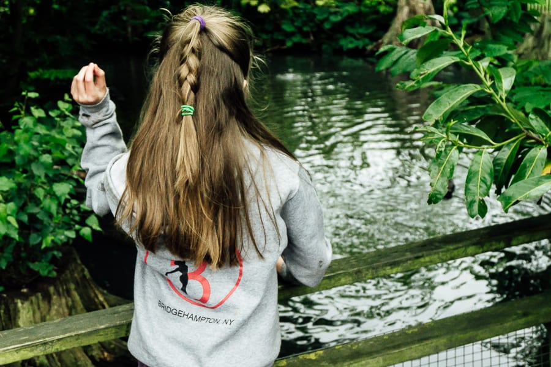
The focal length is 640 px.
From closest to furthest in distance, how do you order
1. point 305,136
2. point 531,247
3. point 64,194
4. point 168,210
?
1. point 168,210
2. point 64,194
3. point 531,247
4. point 305,136

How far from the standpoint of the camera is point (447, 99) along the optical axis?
1.78 m

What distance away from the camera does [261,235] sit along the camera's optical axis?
141 centimetres

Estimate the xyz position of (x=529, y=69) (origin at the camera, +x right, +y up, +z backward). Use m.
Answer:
(0.94, 0.42, -2.38)

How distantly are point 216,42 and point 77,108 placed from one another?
3.89 metres

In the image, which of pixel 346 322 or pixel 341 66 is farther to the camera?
pixel 341 66

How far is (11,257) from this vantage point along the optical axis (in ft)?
9.35

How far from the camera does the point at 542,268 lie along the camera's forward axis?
427 cm

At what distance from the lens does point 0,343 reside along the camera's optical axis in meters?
1.59

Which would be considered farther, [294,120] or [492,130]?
[294,120]

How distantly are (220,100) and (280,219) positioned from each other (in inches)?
11.7

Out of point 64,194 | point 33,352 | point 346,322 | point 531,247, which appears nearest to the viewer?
point 33,352

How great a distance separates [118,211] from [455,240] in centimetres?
111

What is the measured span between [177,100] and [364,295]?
3024 millimetres

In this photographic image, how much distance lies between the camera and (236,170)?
1350mm

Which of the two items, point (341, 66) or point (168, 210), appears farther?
point (341, 66)

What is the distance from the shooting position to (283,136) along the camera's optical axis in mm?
6742

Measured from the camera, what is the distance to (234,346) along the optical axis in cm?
145

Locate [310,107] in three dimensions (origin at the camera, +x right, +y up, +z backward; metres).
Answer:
(0.46, 1.01, -8.50)

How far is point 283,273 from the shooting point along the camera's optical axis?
1.67 meters

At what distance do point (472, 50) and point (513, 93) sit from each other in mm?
411

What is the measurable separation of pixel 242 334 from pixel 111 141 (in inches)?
22.0

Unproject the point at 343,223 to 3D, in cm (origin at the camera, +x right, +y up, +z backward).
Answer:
(54, -32, -511)
